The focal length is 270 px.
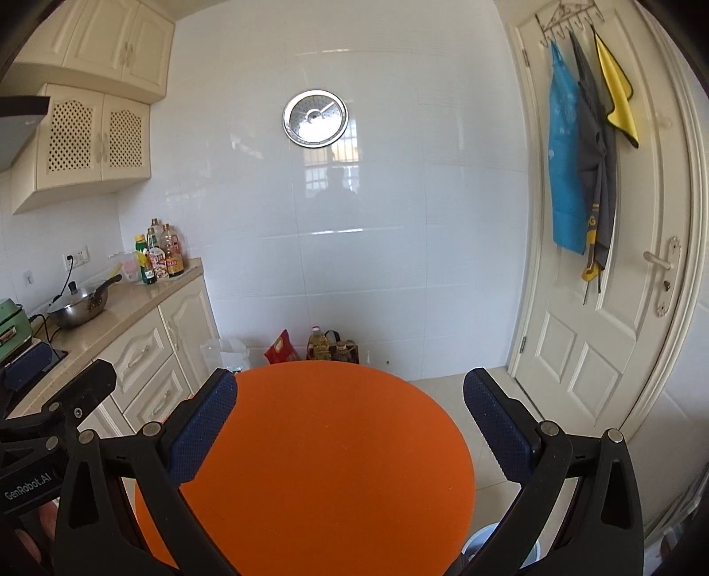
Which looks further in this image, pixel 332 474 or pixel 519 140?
pixel 519 140

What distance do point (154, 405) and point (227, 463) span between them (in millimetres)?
741

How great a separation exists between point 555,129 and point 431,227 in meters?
0.79

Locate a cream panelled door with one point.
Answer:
(612, 275)

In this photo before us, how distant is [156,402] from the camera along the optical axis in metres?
0.84

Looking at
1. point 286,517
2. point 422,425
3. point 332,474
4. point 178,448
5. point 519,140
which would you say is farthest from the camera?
point 519,140

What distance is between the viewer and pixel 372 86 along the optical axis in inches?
39.91

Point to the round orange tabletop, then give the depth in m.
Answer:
(319,443), 0.416 m

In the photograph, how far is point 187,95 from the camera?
3.213 ft

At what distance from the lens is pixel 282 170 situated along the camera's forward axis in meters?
1.17

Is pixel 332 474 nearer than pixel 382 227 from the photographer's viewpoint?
Yes

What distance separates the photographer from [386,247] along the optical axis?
1.30 m

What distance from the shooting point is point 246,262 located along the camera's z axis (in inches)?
52.04

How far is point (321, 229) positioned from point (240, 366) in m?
0.73

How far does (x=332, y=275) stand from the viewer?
1.35 metres

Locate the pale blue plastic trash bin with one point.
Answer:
(481, 539)

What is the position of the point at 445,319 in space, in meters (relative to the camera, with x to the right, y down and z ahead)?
(0.545, 0.149, 1.451)

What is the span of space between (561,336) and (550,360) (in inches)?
6.62

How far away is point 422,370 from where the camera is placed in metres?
1.57

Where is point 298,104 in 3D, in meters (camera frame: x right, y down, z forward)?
(-0.224, -0.870, 1.038)
